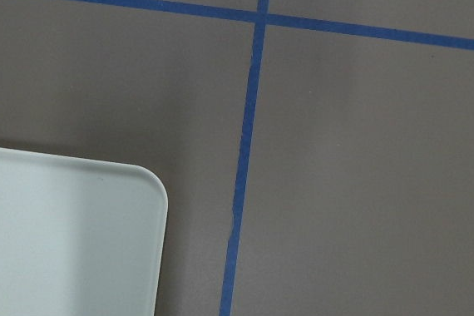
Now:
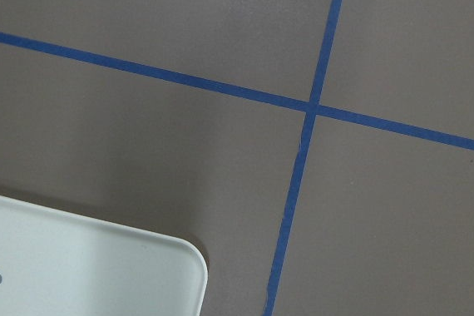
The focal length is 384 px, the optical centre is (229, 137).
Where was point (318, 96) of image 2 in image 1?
[265, 5]
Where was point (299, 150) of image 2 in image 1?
[252, 63]
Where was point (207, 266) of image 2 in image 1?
[167, 192]
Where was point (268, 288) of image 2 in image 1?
[233, 209]
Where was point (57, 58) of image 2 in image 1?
out of view
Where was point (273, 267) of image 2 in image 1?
[236, 187]
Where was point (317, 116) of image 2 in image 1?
[267, 26]
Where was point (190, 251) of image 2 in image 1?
[147, 178]
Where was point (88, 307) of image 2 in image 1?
[50, 246]
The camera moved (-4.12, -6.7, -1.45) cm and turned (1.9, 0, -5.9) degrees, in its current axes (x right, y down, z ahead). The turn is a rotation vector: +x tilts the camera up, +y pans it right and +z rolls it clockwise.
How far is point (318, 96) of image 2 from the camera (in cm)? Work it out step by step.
Match in image 1: (265, 5)
Lens distortion: small
Corrected for the turn = (265, 5) rotated by (-1.9, 0, 5.9) degrees = (277, 23)
Shift in y = 23 - 96 = -73 px
Pixels from centre = 23 - 137 = -114 px
Depth = (focal length * move down - pixels from centre * move ahead) / shift = (384 * (-6.7) - (-114) * (-1.45)) / (-73) = (-2572.8 - 165.3) / (-73) = -2738.1 / (-73) = 37.5 cm
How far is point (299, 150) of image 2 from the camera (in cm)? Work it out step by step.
Match in image 1: (252, 63)
Lens distortion: small
Corrected for the turn = (252, 63) rotated by (-1.9, 0, 5.9) degrees = (259, 79)
Shift in y = 79 - 150 = -71 px
Pixels from centre = 79 - 137 = -58 px
Depth = (focal length * move down - pixels from centre * move ahead) / shift = (384 * (-6.7) - (-58) * (-1.45)) / (-71) = (-2572.8 - 84.1) / (-71) = -2656.9 / (-71) = 37.4 cm
